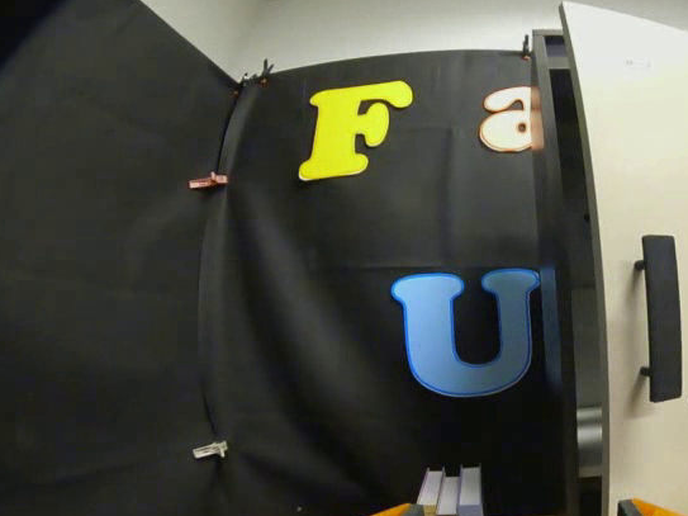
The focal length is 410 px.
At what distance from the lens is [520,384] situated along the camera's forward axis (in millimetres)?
761

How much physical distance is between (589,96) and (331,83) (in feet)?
3.026

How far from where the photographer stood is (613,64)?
297 mm

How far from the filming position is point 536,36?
1.440ft

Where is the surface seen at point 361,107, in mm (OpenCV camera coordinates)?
(12, -458, 1044)

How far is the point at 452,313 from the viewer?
0.837 meters

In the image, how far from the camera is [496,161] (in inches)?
34.95

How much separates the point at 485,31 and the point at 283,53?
0.632m

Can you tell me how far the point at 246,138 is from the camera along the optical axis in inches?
43.60

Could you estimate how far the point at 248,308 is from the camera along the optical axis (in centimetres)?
100.3

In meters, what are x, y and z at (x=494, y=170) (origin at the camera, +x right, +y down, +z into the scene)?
(0.335, -0.240, 0.884)

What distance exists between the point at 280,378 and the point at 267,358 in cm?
6.3

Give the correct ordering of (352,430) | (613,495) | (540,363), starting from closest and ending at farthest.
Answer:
1. (613,495)
2. (540,363)
3. (352,430)

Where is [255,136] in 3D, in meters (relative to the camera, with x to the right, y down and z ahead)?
(-0.281, -0.384, 1.102)

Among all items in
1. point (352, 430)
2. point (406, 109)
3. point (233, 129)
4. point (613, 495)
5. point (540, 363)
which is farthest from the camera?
point (233, 129)

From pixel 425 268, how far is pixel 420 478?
556mm

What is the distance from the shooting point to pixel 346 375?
2.956 ft

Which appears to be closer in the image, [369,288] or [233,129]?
[369,288]

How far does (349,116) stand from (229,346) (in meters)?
0.713

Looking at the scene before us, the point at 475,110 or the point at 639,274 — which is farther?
the point at 475,110

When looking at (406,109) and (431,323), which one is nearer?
(431,323)

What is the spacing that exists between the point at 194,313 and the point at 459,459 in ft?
2.438

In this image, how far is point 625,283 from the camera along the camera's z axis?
26.3 centimetres
